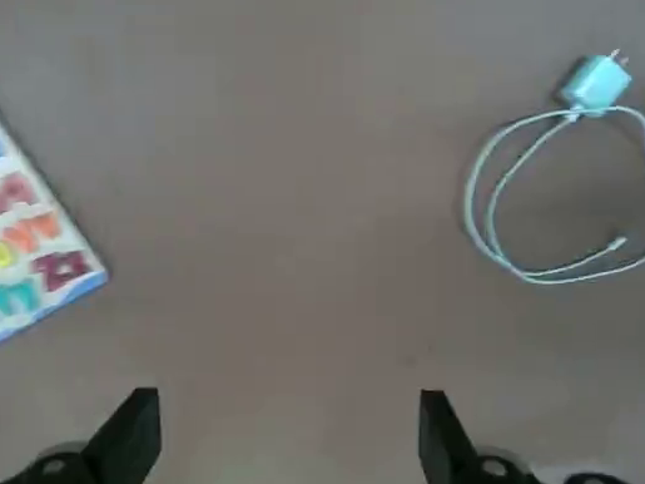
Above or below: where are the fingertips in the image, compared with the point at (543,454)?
Above.
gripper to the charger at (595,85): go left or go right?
Right.
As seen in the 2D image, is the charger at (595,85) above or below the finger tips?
Above.
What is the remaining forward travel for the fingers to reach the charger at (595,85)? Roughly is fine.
~32 cm.
